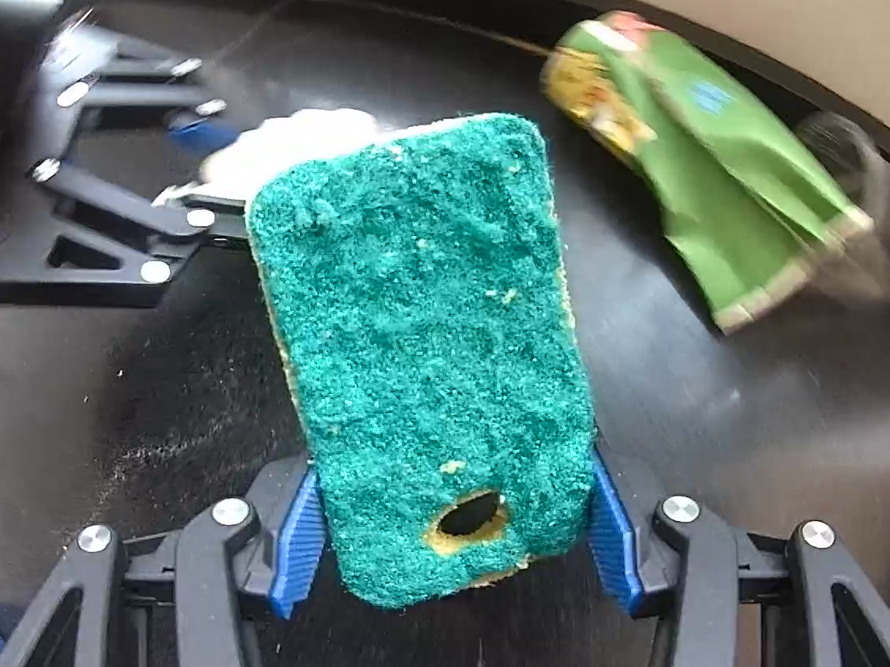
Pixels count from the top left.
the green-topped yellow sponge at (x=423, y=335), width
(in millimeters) 58 millimeters.
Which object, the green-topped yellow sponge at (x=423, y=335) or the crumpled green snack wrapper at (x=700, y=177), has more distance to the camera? The crumpled green snack wrapper.
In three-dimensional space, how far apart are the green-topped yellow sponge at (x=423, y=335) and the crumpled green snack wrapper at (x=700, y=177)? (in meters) 0.120 meters.
